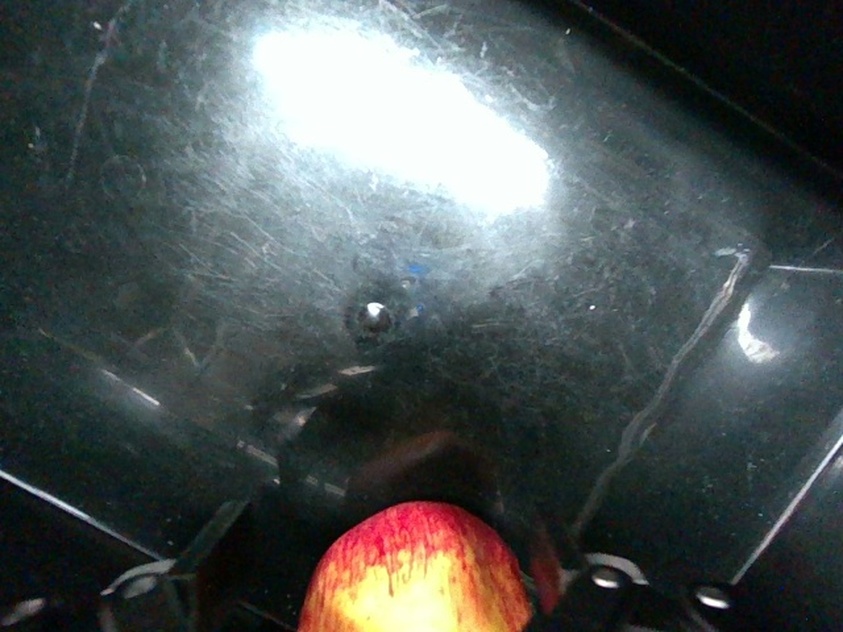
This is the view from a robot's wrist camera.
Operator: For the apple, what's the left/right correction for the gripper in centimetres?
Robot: Right 1.0 centimetres
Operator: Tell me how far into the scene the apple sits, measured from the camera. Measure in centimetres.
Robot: 13.4 centimetres
